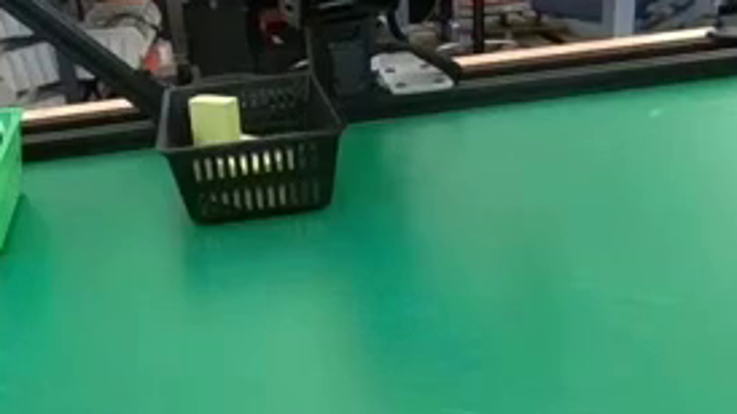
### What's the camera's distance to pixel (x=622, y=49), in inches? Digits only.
30.9

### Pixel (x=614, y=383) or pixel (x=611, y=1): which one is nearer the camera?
pixel (x=614, y=383)

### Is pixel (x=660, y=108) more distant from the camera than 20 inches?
Yes

